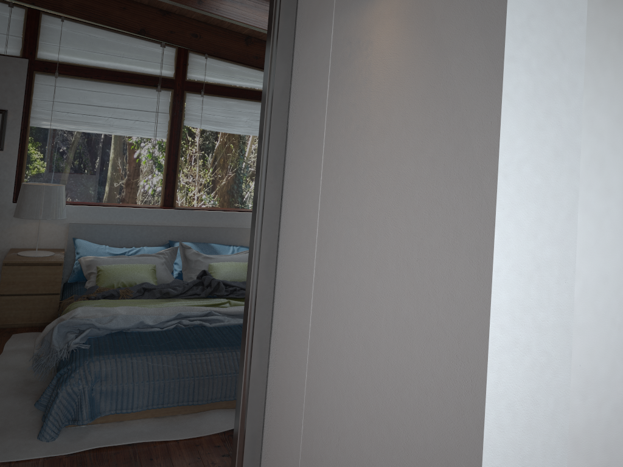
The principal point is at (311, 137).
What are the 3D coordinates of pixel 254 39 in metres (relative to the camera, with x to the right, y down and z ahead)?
(-0.63, -1.07, 5.81)

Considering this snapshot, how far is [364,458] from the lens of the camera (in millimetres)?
938

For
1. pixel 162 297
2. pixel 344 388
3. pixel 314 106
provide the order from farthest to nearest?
pixel 162 297, pixel 314 106, pixel 344 388

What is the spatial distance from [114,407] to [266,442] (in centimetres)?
175

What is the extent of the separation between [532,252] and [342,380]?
50cm

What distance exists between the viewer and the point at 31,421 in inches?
105

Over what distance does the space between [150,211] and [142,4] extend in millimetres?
2071

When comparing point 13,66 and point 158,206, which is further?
point 158,206

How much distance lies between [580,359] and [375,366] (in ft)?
3.04

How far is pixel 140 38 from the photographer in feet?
17.3

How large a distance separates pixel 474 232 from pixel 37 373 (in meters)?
3.28

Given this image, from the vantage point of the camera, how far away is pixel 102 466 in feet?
7.78

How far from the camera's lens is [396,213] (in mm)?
923

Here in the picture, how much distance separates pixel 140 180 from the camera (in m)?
5.25

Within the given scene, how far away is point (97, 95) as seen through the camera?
5081 millimetres

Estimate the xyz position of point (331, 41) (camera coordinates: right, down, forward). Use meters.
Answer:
(0.05, -0.22, 1.23)

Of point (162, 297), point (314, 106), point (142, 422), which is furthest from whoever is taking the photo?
point (162, 297)

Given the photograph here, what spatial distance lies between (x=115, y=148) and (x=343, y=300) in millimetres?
4555

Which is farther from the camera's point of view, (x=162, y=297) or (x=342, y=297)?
(x=162, y=297)

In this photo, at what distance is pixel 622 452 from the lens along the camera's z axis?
5.24 feet

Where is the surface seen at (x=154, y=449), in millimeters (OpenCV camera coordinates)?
(-753, 1494, 2542)

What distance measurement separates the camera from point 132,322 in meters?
3.27

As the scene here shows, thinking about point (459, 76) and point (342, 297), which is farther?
point (342, 297)
